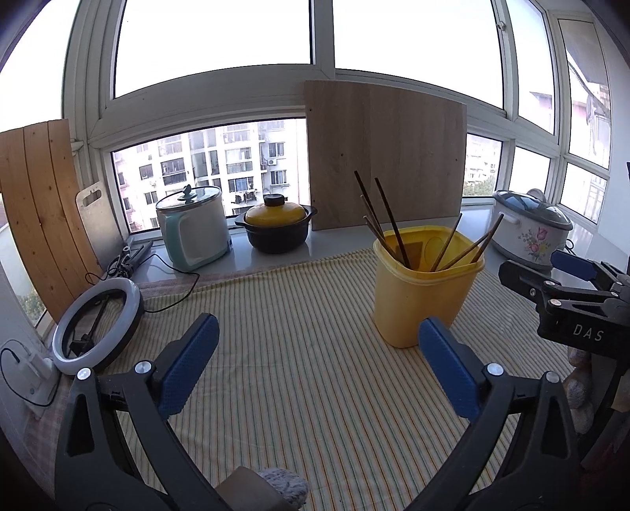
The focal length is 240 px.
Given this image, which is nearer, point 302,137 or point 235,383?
point 235,383

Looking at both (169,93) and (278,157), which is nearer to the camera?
(169,93)

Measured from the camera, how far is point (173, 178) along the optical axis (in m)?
0.616

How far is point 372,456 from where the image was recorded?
0.186 metres

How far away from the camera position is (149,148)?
0.547 metres

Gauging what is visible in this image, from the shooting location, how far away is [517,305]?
14.08 inches

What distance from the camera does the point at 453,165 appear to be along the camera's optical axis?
2.267ft

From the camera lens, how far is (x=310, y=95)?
522mm

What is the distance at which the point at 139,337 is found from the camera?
317 mm

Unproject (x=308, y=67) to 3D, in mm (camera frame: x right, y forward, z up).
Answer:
(-19, 505, 486)

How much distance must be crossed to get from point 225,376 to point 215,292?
19.2 centimetres

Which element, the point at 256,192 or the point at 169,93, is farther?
the point at 256,192

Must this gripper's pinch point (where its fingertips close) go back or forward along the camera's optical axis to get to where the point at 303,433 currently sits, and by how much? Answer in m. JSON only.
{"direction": "forward", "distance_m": 0.086}

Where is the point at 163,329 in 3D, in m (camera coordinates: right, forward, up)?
(-0.261, 0.341, -0.134)

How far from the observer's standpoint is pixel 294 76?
50.9cm

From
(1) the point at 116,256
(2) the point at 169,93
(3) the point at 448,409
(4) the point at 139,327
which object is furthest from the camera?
(1) the point at 116,256

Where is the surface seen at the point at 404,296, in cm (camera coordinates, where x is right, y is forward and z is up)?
(10.2, 26.4, -5.1)

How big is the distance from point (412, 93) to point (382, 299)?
0.613 metres

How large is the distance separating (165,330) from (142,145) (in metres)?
0.555

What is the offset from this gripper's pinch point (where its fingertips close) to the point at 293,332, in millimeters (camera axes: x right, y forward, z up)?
(-33, 225, -89)

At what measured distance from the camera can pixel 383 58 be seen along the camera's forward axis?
575 mm

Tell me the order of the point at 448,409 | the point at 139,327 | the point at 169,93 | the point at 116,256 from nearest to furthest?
1. the point at 448,409
2. the point at 139,327
3. the point at 169,93
4. the point at 116,256

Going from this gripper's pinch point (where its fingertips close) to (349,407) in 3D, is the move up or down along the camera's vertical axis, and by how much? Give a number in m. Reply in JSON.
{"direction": "down", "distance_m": 0.152}

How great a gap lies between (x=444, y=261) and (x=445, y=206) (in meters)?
0.505

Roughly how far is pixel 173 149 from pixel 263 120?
0.278 m

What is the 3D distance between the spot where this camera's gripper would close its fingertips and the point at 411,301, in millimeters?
174

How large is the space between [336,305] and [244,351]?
0.566 ft
